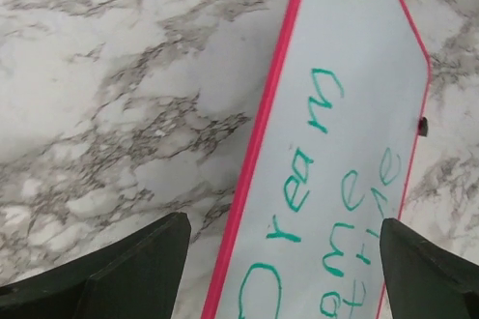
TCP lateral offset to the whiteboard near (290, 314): Right: 2mm.
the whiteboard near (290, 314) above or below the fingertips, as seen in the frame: Below.
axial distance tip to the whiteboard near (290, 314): 17mm.
